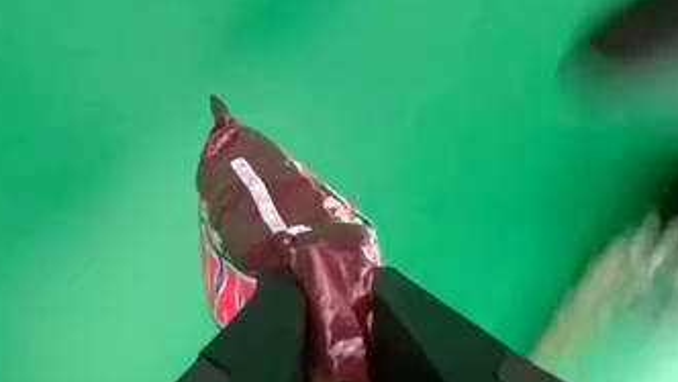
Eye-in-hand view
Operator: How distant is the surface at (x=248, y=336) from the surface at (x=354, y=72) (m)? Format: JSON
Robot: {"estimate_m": 0.217}
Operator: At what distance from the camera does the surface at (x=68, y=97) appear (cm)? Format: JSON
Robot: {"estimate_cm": 23.3}
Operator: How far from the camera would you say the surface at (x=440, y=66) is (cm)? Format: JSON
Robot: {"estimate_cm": 30.3}
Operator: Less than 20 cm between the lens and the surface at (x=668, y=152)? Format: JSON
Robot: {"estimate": false}
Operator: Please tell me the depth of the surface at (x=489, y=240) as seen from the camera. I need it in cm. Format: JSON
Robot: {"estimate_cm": 32.7}
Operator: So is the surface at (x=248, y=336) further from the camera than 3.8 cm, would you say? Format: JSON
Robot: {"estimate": true}
